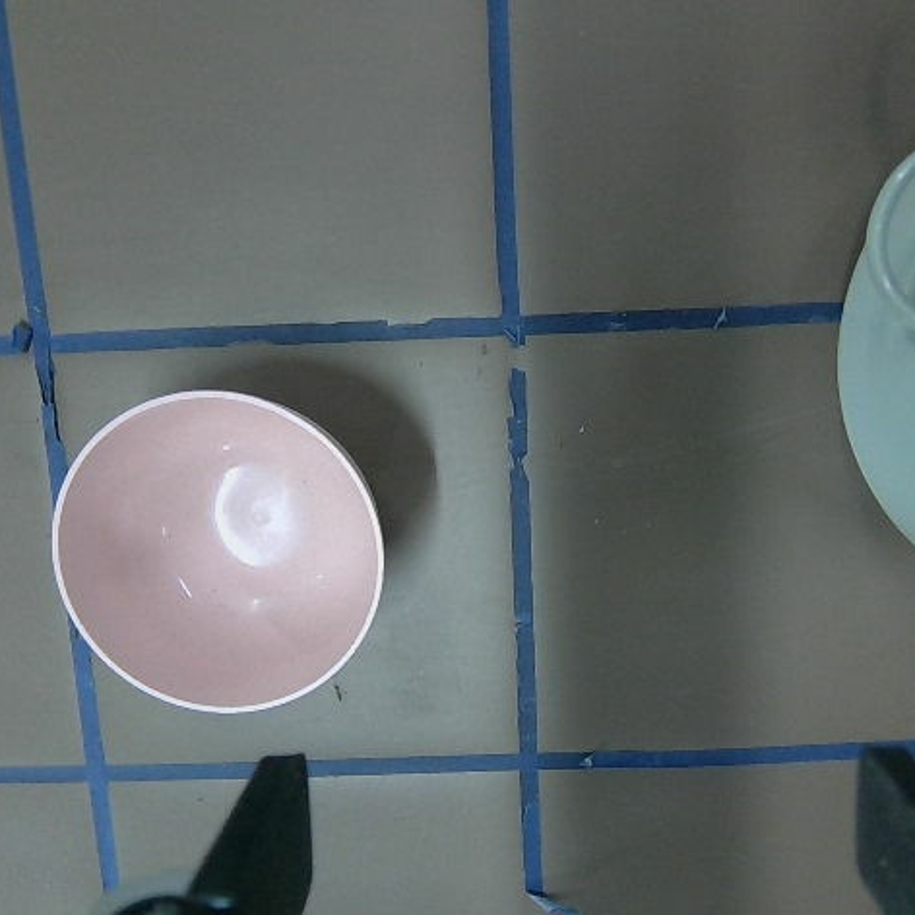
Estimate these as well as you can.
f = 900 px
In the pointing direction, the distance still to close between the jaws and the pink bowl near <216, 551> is 30 cm.
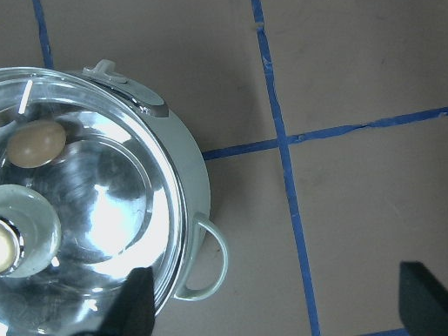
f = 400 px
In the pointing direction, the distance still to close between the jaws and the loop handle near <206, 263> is 28 cm.
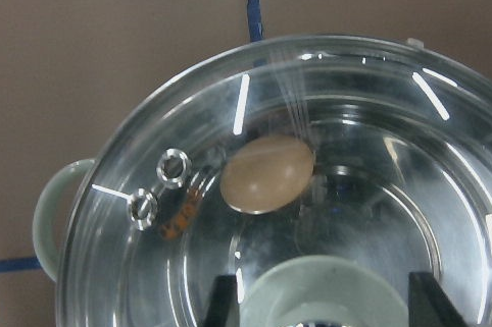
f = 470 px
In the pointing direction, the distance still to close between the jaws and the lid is 10 cm.
